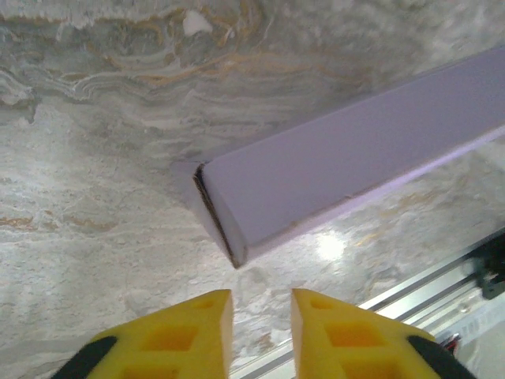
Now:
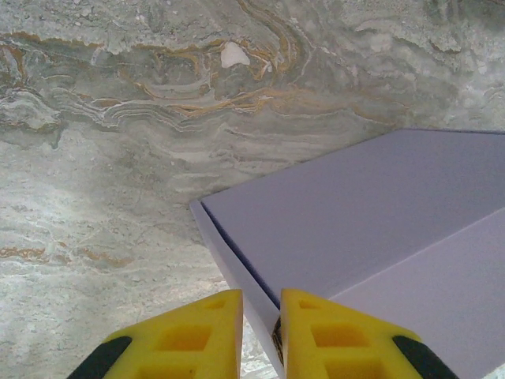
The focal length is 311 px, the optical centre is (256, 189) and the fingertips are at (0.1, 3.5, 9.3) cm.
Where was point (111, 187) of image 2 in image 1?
[89, 157]
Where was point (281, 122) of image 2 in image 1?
[248, 86]
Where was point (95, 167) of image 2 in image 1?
[71, 139]
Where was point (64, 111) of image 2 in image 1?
[36, 87]
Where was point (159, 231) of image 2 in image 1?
[139, 196]
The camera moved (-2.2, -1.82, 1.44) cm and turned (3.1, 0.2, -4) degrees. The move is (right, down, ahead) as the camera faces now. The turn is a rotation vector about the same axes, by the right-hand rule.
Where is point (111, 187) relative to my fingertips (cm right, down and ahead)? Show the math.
Match in image 1: (89, 157)
Lens distortion: small
Without the rotation = (89, 157) rotated by (-3.1, -0.2, 4) degrees = (91, 162)
Parallax in y = 162 - 187 = -25 px
Pixels from centre = 162 - 189 = -27 px
Depth = (focal length · move down - pixels from centre · move ahead) / parallax = (311 · (-1.82) - (-27) · 1.44) / (-25) = (-566.02 - (-38.88)) / (-25) = -527.14 / (-25) = 21.1 cm
Right of the camera = (x - centre x) · depth / focal length = (111 - 256) · 21.1 / 311 = -9.8 cm
Down from the camera = (y - centre y) · depth / focal length = (187 - 189) · 21.1 / 311 = -0.1 cm
From the fingertips = (right, down, depth) - fingertips = (-9.8, -0.1, 21.1) - (0.1, 3.5, 9.3) = (-9.9, -3.6, 11.8) cm
Between the fingers? no
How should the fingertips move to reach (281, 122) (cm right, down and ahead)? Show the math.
Match in image 1: (248, 86)
Lens distortion: small
Without the rotation = (248, 86) rotated by (-3.1, -0.2, 4) degrees = (254, 104)
Parallax in x = 254 - 281 = -27 px
Pixels from centre = 254 - 256 = -2 px
Depth = (focal length · move right - pixels from centre · move ahead) / parallax = (311 · (-2.2) - (-2) · 1.44) / (-27) = (-684.2 - (-2.88)) / (-27) = -681.32 / (-27) = 25.2 cm
Right of the camera = (x - centre x) · depth / focal length = (281 - 256) · 25.2 / 311 = 2.0 cm
Down from the camera = (y - centre y) · depth / focal length = (122 - 189) · 25.2 / 311 = -5.4 cm
From the fingertips = (right, down, depth) - fingertips = (2.0, -5.4, 25.2) - (0.1, 3.5, 9.3) = (1.9, -8.9, 15.9) cm
Between the fingers? no
